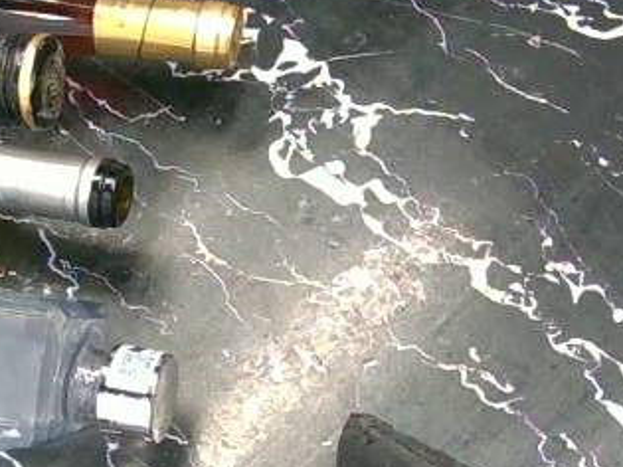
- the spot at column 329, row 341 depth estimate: 37.9 cm
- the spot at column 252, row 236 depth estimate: 39.8 cm
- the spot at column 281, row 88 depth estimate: 42.9 cm
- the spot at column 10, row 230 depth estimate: 39.8 cm
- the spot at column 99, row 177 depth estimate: 34.2 cm
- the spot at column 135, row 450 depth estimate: 35.7 cm
